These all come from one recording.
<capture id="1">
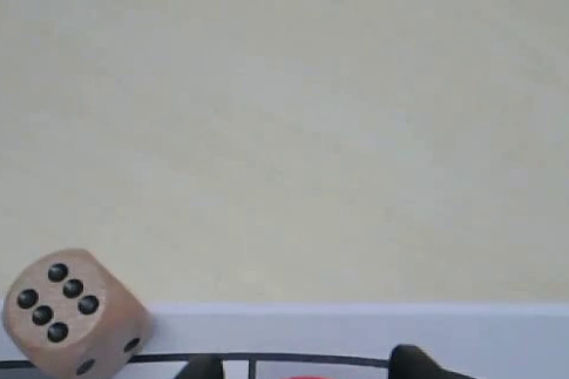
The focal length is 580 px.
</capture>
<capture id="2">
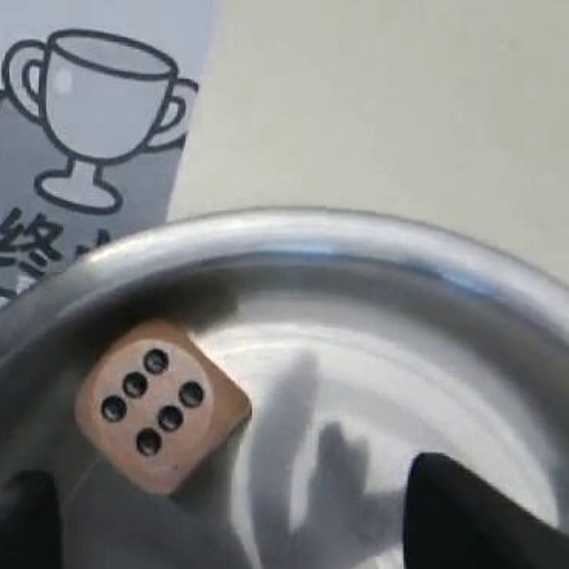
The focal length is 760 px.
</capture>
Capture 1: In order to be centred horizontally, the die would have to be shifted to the right.
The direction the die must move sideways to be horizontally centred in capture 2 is right.
